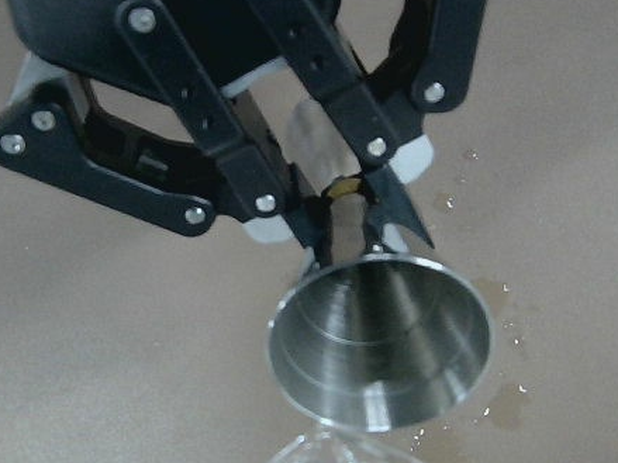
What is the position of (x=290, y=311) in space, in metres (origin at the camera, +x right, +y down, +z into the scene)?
(-0.004, 0.018, 0.150)

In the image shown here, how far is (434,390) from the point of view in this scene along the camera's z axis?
15.2 centimetres

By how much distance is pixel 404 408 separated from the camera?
0.504 ft

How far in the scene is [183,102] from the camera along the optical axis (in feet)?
0.427

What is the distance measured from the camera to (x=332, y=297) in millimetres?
165

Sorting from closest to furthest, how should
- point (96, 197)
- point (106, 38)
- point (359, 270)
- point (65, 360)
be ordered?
point (106, 38) < point (96, 197) < point (359, 270) < point (65, 360)

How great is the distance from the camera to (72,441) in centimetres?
34.2

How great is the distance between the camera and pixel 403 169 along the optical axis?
15.0 centimetres

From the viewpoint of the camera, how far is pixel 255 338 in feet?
1.055

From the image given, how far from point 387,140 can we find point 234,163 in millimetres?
34

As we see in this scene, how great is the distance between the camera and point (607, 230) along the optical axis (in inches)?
11.55

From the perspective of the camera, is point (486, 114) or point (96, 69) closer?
point (96, 69)

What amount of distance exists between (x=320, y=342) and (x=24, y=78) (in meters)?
0.091

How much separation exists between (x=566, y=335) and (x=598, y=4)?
145 mm

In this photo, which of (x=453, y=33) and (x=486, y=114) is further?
(x=486, y=114)

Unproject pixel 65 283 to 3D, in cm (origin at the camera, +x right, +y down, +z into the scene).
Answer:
(-12.4, 2.7, 32.7)

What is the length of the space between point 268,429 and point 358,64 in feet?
0.777

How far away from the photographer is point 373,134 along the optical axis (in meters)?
0.141

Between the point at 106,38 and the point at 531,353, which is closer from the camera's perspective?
the point at 106,38

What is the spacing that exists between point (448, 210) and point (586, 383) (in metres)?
0.102

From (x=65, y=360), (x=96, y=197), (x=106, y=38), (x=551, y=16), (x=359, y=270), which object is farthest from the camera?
(x=65, y=360)

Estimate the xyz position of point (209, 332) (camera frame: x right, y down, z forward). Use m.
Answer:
(-0.050, 0.050, 0.323)
